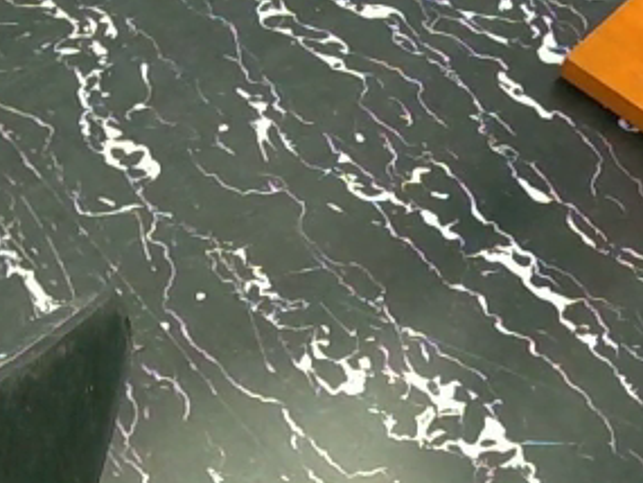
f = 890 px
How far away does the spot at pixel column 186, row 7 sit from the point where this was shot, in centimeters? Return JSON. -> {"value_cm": 64.7}
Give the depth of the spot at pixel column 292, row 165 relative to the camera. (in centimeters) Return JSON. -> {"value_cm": 57.8}
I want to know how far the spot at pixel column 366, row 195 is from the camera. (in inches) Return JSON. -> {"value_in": 22.4}
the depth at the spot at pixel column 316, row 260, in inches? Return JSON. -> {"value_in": 21.3}
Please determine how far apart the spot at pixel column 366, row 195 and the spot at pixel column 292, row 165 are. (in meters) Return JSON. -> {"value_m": 0.052}
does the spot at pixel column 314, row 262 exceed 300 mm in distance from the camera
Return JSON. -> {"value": true}
